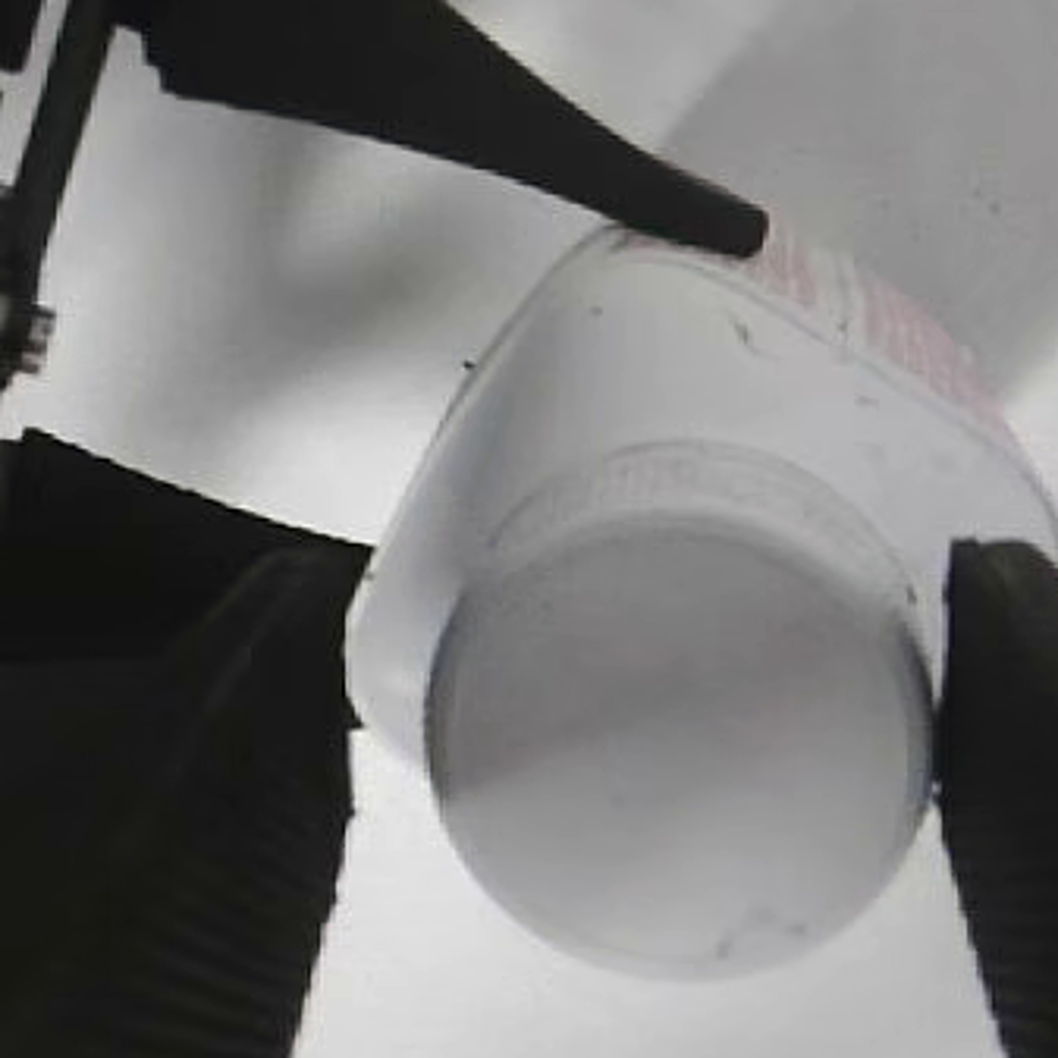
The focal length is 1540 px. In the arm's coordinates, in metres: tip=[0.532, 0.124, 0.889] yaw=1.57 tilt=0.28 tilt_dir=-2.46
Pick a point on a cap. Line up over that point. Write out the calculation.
Cap: pixel (679, 751)
Where the gripper would land: (645, 663)
Offset right in the picture ≈ 0.003 m
Offset up in the picture ≈ -0.003 m
Picture right, in the arm's axes = (cos(yaw), sin(yaw)) = (cos(1.57), sin(1.57)) = (0.001, 1.000)
Picture up, in the arm's axes = (-sin(yaw), cos(yaw)) = (-1.000, 0.001)
Move = offset right × picture right + offset up × picture up = 0.003 × (0.001, 1.000) + (-0.003) × (-1.000, 0.001) = (0.003, 0.003) m
Goal = tip + move = (0.532, 0.124) + (0.003, 0.003) = (0.535, 0.127) m
Distance to move = √(0.003² + 0.003²) = 0.004 m
Lined up before the move (within 0.02 m)? 0.004 < 0.02, so yes
